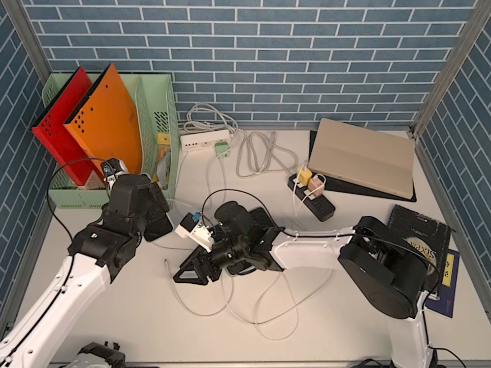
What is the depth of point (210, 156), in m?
1.158
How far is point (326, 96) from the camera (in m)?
1.170
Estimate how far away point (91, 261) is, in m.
0.524
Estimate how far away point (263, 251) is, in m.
0.696
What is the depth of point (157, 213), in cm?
72.7
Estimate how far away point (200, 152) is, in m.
1.166
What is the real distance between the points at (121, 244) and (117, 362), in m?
0.269
